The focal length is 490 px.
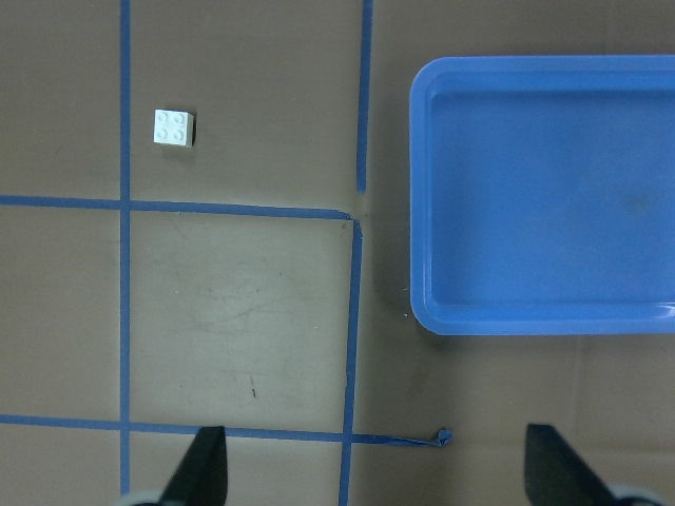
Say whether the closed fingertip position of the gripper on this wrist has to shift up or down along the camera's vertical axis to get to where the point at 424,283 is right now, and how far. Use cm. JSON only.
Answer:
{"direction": "up", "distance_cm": 3.0}

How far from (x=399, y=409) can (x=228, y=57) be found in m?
0.389

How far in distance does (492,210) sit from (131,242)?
357 mm

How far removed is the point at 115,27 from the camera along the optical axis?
458 millimetres

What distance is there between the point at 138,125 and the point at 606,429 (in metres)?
0.565

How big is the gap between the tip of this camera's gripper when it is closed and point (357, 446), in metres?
0.382

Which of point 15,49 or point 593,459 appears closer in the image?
point 15,49

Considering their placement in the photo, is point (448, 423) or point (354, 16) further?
point (448, 423)

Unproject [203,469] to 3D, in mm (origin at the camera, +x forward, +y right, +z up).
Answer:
(121, -35, -54)

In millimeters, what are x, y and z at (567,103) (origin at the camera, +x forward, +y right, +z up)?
(461, 214, 141)

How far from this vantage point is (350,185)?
0.476 metres

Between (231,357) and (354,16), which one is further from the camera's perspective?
(231,357)

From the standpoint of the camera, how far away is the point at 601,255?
481 millimetres

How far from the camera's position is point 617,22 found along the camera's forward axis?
45.3 cm

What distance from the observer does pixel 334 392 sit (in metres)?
0.506

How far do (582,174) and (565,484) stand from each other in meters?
0.415

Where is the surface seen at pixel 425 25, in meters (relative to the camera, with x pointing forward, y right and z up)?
(0.456, 0.078, 0.212)

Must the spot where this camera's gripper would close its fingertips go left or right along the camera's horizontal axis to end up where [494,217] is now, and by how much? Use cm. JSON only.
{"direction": "right", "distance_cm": 13.7}

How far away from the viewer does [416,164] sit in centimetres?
44.3

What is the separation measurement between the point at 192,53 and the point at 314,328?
0.956 feet

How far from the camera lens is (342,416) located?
0.509 m

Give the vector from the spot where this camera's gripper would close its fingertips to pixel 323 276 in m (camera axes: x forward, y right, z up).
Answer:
(0.328, -0.031, 0.034)

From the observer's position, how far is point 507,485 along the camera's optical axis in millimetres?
518

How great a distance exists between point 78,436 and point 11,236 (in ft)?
0.720

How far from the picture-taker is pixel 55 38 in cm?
45.9
